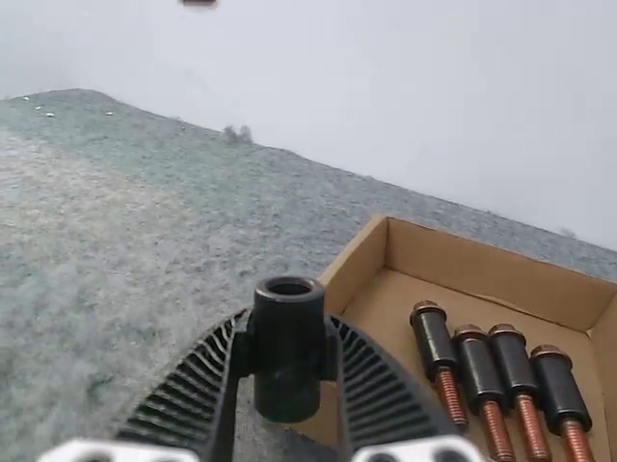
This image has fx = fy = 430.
<question>Say how far point (490, 367) is from point (23, 357). Report lengths in m.</question>
<answer>Approx. 0.225 m.</answer>
<question>Is the camera closer to point (490, 367) than to point (378, 285)? Yes or no?</question>
<answer>Yes.</answer>
<question>Please report the distance between the lens and point (352, 394). Report lengths in m.</question>
<answer>Approx. 0.090 m.</answer>
<question>Q: distance between point (495, 340) and point (399, 448), in m?</question>
<answer>Approx. 0.178 m.</answer>
<question>quick q: point (23, 357) under 0.3 m from the cam? Yes or no?</question>
<answer>Yes.</answer>
<question>Depth check: is point (24, 155) in front of point (495, 340) from the camera's point of view? Yes or no?</question>
<answer>No.</answer>
